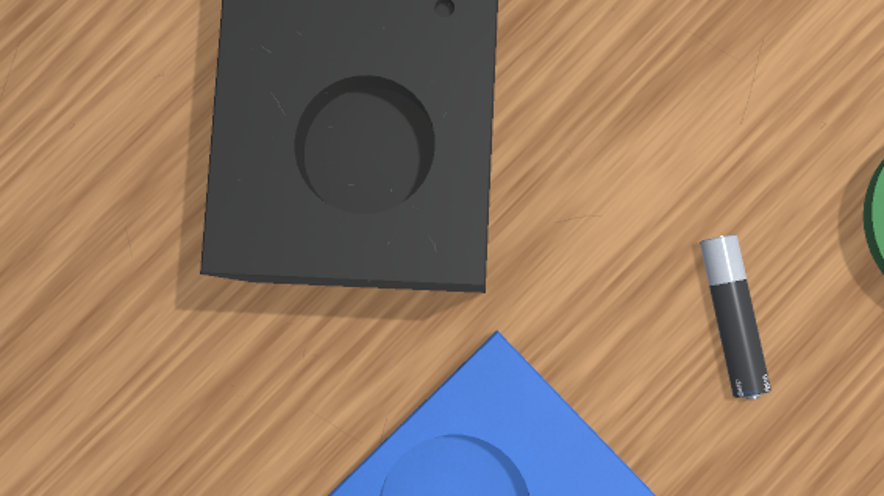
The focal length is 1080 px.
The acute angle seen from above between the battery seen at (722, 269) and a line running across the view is 80 deg.
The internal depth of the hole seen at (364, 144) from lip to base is 14 millimetres.
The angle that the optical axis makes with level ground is 86 deg.
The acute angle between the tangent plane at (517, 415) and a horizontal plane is 0 deg.
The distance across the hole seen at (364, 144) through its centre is 33 millimetres.
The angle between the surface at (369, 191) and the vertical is 90 deg.
